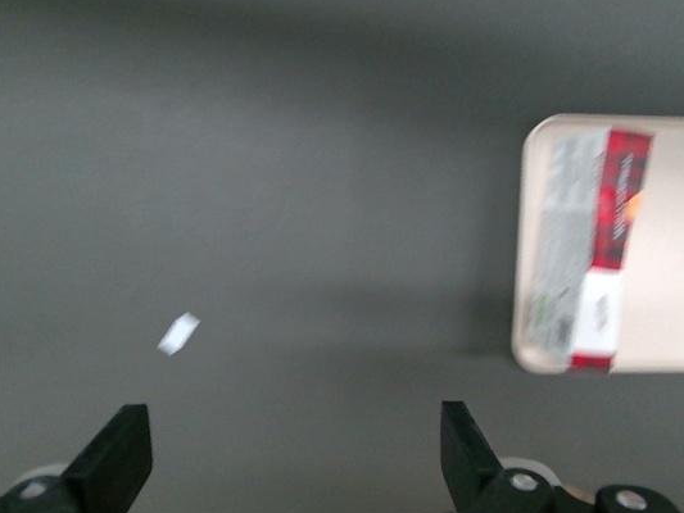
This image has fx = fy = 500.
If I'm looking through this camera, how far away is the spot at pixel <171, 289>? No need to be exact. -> 51 cm
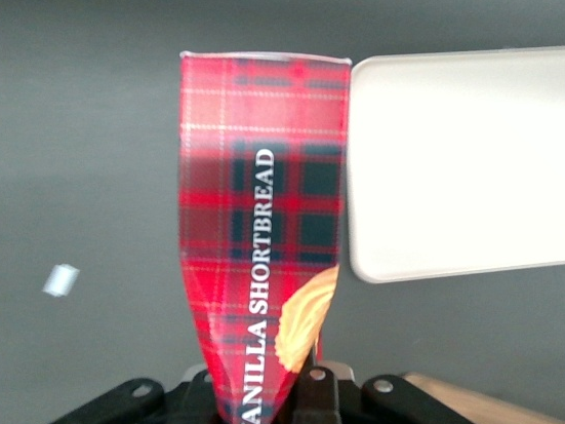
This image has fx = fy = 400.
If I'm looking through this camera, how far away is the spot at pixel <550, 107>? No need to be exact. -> 47 cm
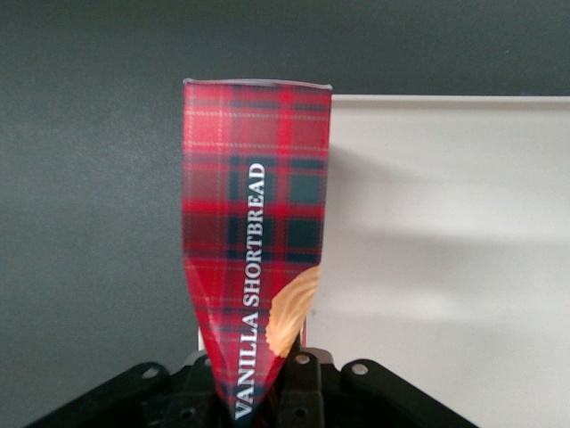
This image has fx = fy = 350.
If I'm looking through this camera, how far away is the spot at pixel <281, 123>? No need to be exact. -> 9 cm
